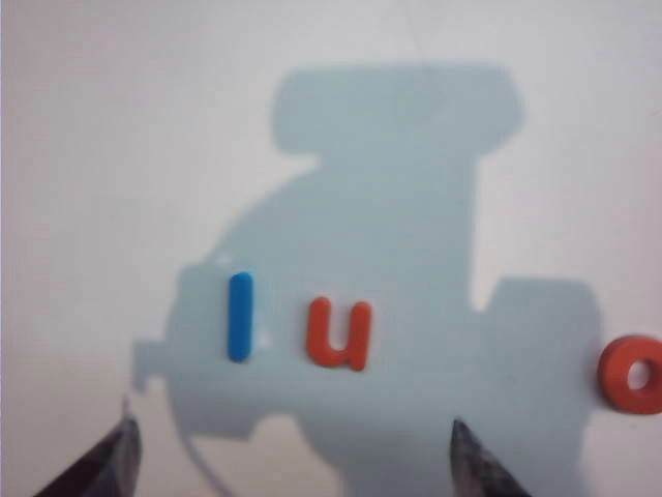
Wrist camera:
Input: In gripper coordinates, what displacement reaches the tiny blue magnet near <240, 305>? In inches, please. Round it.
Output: left by 1, down by 1, forward by 3
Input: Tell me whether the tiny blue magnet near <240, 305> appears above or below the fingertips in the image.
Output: Above
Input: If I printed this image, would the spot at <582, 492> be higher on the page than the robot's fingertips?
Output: No
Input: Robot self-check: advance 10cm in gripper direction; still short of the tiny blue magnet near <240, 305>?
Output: No
